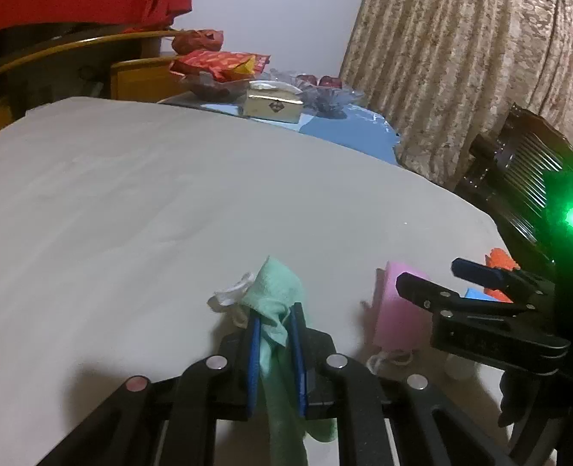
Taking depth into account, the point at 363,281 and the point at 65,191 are 13.5 in apart.
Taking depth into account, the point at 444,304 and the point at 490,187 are 54.4 in apart.
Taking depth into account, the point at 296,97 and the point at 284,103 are 1.4 in apart.
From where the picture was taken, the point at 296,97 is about 19.9 in away.
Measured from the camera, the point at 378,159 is 18.5 in away.
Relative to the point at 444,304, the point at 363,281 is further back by 3.7 in.
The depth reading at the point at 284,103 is 19.5 in.
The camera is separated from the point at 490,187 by 41.8 in.
